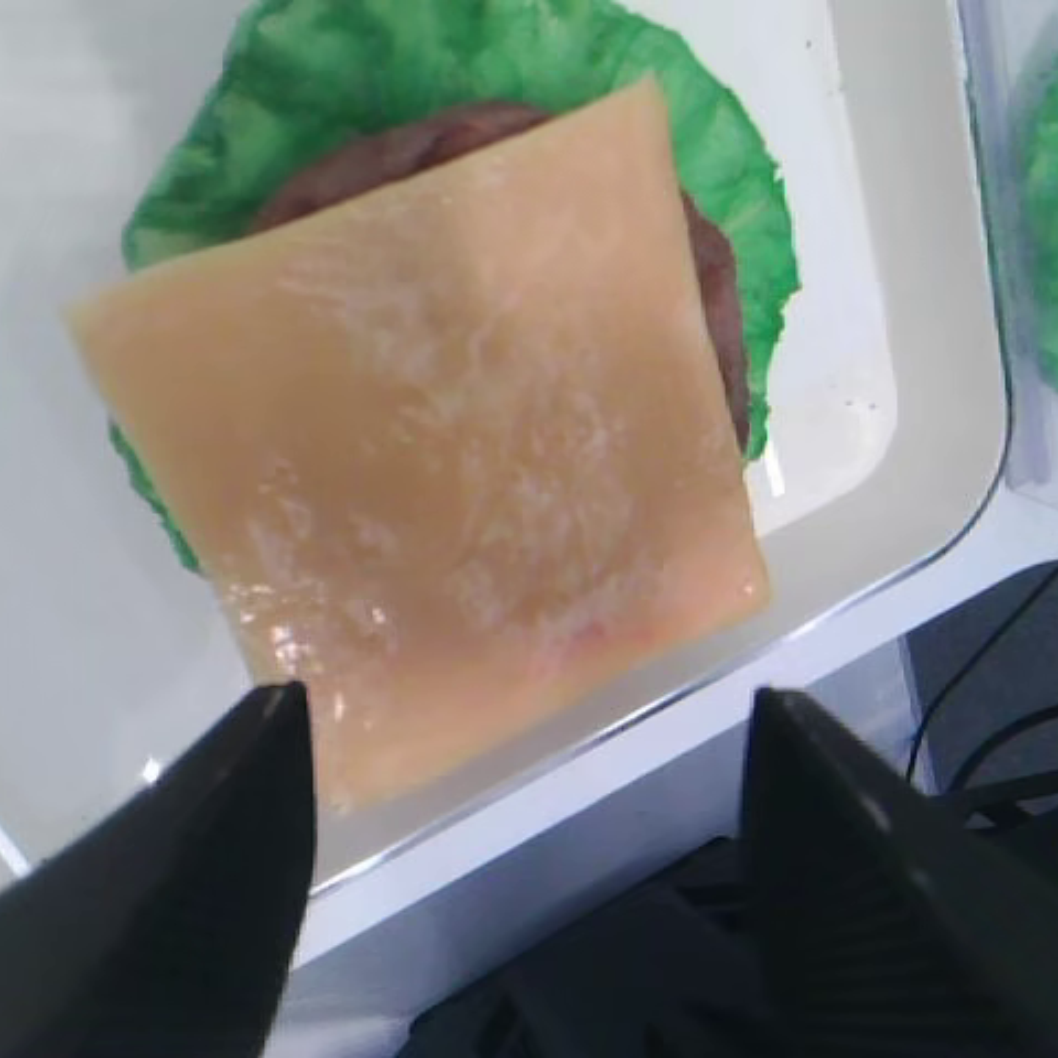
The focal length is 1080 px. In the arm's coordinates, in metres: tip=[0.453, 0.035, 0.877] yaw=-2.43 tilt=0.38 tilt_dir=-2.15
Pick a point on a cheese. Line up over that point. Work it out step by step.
Cheese: pixel (422, 413)
Spot straight below the gripper: (424, 596)
Offset right in the image ≈ 0.000 m
Offset up in the image ≈ 0.028 m
Image right, in the arm's axes = (cos(yaw), sin(yaw)) = (cos(-2.43), sin(-2.43)) = (-0.757, -0.653)
Image up, in the arm's axes = (-sin(yaw), cos(yaw)) = (0.653, -0.757)
Move = offset right × image right + offset up × image up = 0.000 × (-0.757, -0.653) + 0.028 × (0.653, -0.757) = (0.018, -0.021) m
New position = tip + move = (0.453, 0.035) + (0.018, -0.021) = (0.471, 0.014) m
Distance to move = √(0.018² + (-0.021)²) = 0.028 m
Lined up before the move (within 0.02 m)? 0.028 ≥ 0.02, so no
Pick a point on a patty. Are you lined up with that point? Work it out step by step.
Patty: pixel (378, 159)
Spot straight below the gripper: (424, 596)
Offset right in the image ≈ -0.002 m
Offset up in the image ≈ 0.062 m
Image right, in the arm's axes = (cos(yaw), sin(yaw)) = (cos(-2.43), sin(-2.43)) = (-0.757, -0.653)
Image up, in the arm's axes = (-sin(yaw), cos(yaw)) = (0.653, -0.757)
Move = offset right × image right + offset up × image up = -0.002 × (-0.757, -0.653) + 0.062 × (0.653, -0.757) = (0.042, -0.046) m
New position = tip + move = (0.453, 0.035) + (0.042, -0.046) = (0.495, -0.011) m
Distance to move = √(0.042² + (-0.046)²) = 0.062 m
Lined up (within 0.02 m)? 0.062 ≥ 0.02, so no
